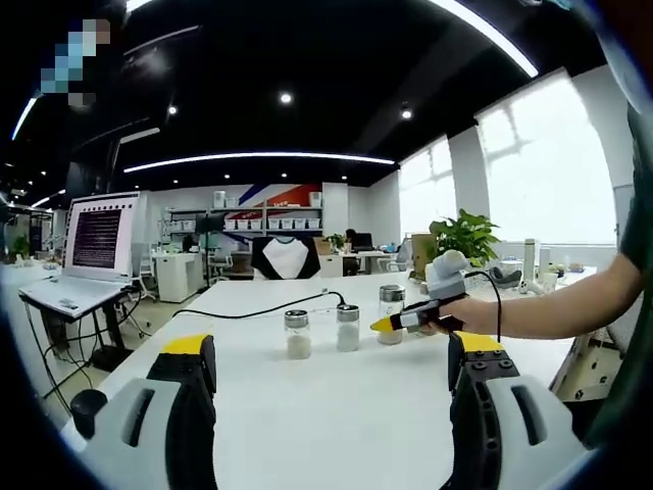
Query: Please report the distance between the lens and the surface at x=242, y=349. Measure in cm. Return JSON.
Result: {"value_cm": 37.0}
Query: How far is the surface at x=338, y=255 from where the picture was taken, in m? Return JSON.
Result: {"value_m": 3.102}
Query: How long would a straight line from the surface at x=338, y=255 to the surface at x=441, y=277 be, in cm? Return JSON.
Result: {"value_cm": 280.3}
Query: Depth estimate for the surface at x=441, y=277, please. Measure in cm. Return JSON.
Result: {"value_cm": 30.4}
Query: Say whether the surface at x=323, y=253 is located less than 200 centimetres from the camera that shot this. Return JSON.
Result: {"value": false}
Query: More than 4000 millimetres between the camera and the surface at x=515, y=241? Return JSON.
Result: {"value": false}
